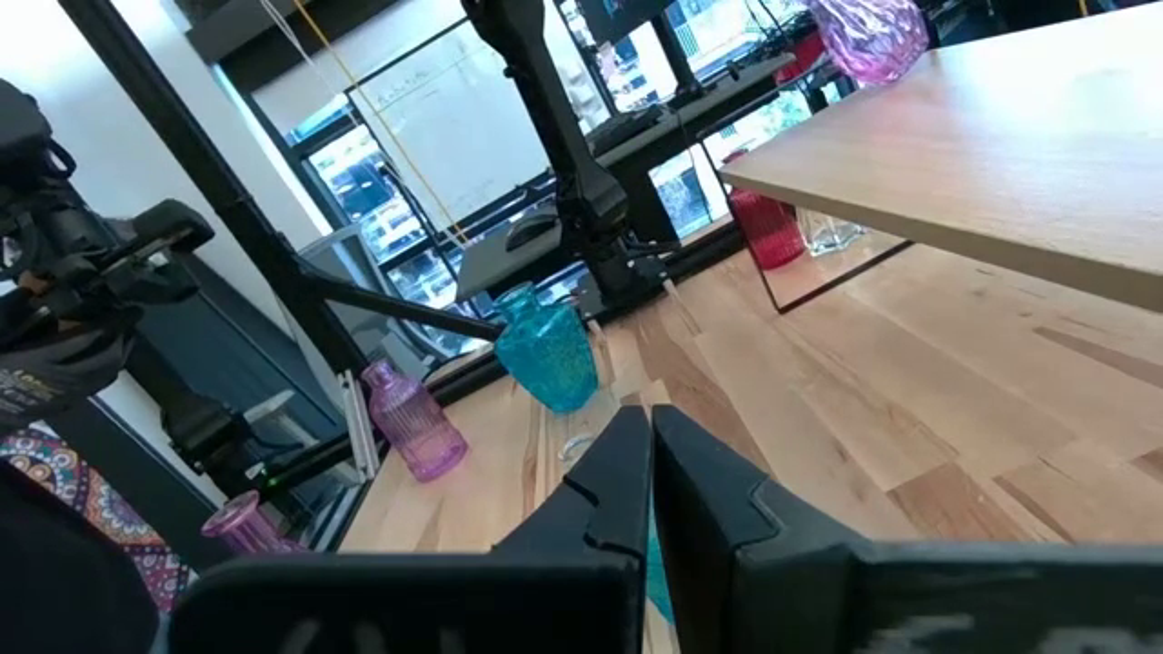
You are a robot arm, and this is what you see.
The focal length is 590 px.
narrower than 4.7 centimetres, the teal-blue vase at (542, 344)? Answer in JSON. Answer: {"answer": false}
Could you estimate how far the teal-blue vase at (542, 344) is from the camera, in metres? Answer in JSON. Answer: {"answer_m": 0.556}
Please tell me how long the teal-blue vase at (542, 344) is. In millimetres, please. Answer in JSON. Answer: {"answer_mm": 131}
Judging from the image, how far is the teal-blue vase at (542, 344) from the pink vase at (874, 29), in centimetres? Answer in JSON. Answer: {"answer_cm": 36.5}
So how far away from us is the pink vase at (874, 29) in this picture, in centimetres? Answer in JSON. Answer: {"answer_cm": 41.9}
